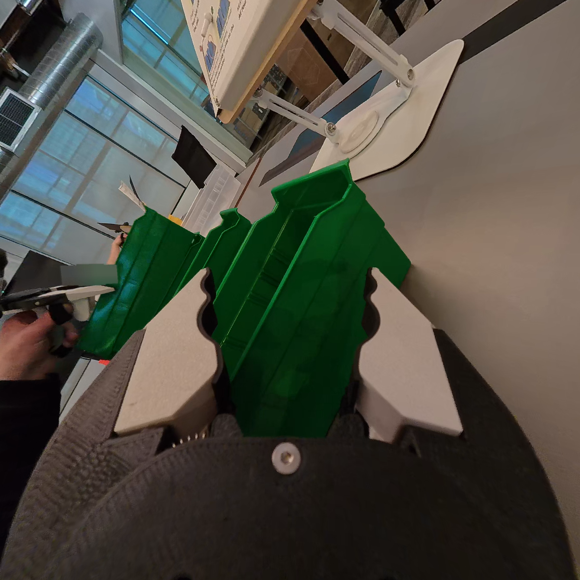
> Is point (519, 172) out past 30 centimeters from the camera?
no
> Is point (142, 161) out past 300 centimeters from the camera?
yes
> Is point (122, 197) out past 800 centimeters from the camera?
no
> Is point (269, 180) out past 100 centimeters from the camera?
no
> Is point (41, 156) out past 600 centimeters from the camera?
no
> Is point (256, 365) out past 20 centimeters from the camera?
no
